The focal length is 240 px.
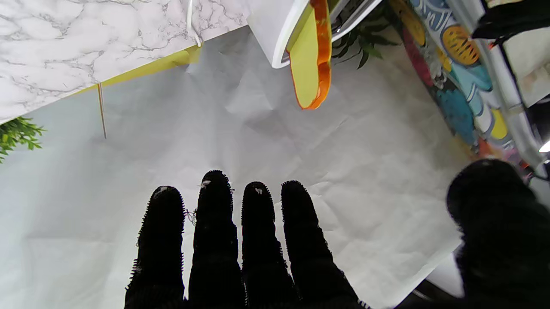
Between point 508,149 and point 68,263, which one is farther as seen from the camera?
point 508,149

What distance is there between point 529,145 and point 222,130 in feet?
4.45

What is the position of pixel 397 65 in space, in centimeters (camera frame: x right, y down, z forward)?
(52.2, -37.4, 94.8)

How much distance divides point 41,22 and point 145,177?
1.516 ft

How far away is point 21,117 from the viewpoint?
0.53 meters

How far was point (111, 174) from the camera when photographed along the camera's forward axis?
632mm

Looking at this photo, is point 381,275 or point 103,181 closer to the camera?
point 103,181

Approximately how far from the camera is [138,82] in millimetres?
687

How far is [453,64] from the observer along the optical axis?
98.8 centimetres

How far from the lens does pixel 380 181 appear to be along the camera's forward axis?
831mm

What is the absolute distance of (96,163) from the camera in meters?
0.62

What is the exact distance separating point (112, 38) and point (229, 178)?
54.4 cm

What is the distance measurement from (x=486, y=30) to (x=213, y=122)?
71.8 cm

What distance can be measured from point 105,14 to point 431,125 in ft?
3.54

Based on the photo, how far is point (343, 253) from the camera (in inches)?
30.54

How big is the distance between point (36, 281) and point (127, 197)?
265 millimetres

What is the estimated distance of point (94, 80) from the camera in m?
0.44

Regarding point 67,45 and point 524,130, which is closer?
point 67,45

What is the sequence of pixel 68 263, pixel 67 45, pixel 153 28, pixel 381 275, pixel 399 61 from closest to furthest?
pixel 67 45, pixel 153 28, pixel 68 263, pixel 381 275, pixel 399 61

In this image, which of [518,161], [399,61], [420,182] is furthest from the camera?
[518,161]

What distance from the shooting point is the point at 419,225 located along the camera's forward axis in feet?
2.75

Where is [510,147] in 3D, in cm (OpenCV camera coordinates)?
(106.6, -4.3, 101.8)

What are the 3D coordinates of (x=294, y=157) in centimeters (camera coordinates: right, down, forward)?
(9.1, 0.3, 84.2)
